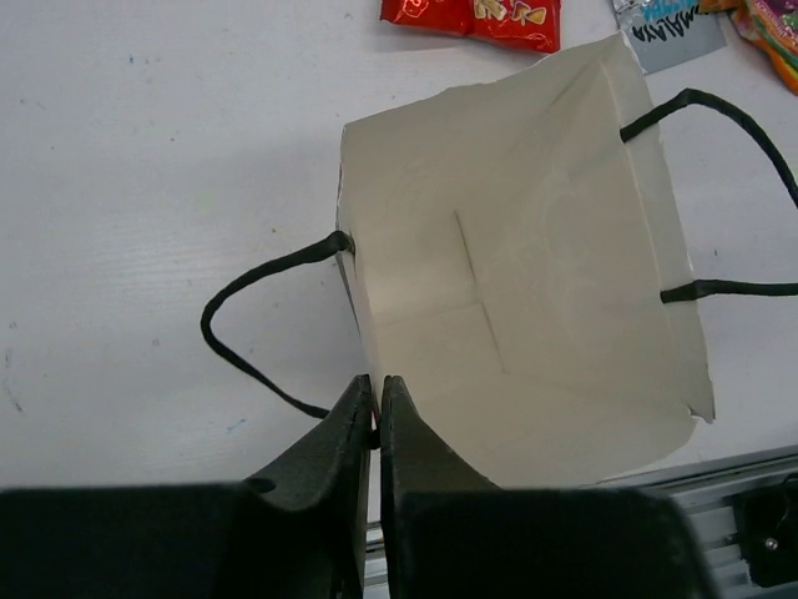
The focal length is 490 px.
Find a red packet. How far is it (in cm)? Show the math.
Location: (519, 24)
Opposite edges: (417, 26), (559, 26)
Apparent size = 559 - 417 = 142 px
Real size ≈ 10.5 cm
Depth = focal length × real size / apparent size = 490 × 10.5 / 142 = 36.2 cm
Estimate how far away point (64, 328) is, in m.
0.326
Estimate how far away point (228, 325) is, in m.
0.340
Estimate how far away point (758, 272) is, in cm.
39.3
